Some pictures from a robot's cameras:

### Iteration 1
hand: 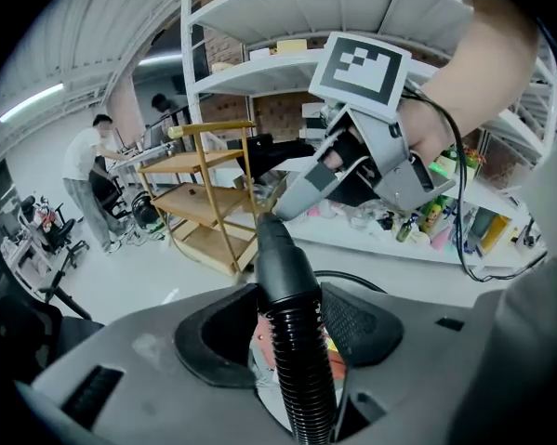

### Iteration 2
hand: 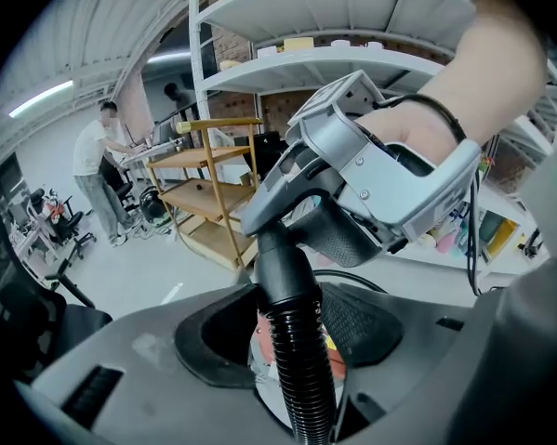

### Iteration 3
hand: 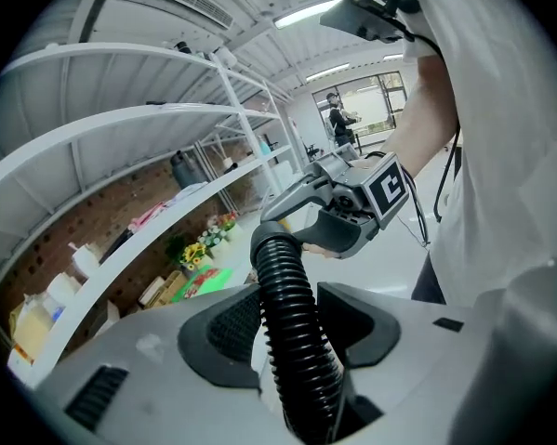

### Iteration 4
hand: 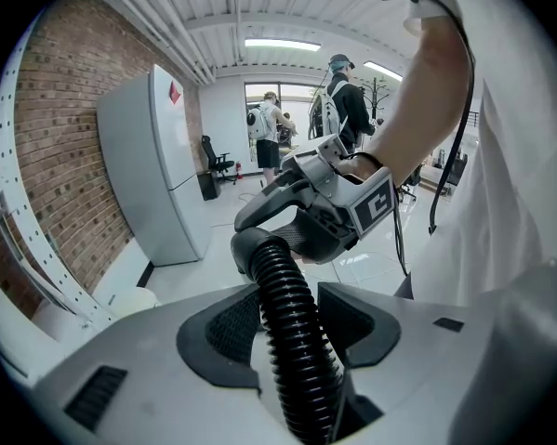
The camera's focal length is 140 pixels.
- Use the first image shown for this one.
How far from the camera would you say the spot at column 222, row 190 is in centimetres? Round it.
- 76 centimeters
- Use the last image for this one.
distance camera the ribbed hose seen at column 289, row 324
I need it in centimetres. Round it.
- 9 centimeters
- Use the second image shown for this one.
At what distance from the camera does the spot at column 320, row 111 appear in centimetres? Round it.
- 8 centimeters
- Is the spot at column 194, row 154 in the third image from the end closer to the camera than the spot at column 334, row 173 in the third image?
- Nope
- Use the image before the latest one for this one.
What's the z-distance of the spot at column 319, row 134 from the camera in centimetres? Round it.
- 456 centimeters
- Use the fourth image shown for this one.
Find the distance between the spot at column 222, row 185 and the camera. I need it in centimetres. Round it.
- 311 centimeters
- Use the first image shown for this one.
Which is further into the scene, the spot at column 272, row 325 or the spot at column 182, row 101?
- The spot at column 182, row 101
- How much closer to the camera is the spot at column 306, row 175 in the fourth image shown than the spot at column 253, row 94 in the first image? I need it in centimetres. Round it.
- 70 centimeters
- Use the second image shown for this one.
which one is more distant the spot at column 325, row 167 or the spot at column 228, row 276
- The spot at column 228, row 276
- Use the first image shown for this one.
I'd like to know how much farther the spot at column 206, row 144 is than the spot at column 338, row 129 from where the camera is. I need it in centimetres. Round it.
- 59 centimeters
